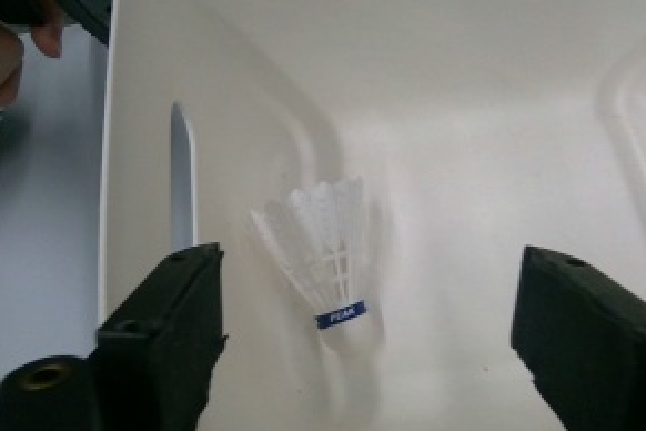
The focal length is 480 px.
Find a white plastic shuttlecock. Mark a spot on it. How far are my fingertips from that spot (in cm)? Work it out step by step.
Where the fingertips would meet: at (359, 267), depth ≈ 11.2 cm
White plastic shuttlecock: at (309, 227), depth ≈ 22.3 cm
Ahead = object depth - fingertip depth = 22.3 - 11.2 = 11.1 cm
Right of the fingertips ≈ -1.4 cm
Down from the fingertips ≈ -1.2 cm
Straight-line distance = sqrt(ahead^2 + right^2 + down^2) = sqrt(11.1^2 + (-1.4)^2 + (-1.2)^2) = 11.3 cm
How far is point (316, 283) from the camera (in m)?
0.23
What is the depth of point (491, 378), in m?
0.23
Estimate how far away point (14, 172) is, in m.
0.31
